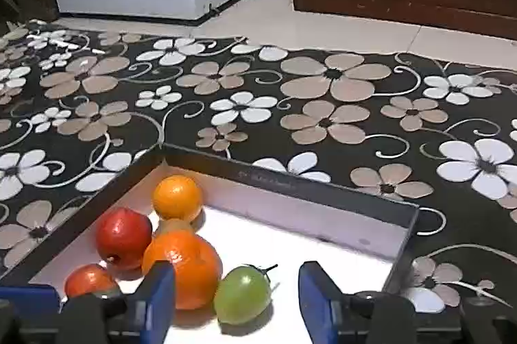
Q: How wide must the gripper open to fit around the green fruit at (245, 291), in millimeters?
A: around 27mm
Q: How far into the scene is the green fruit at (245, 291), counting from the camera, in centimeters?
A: around 24cm
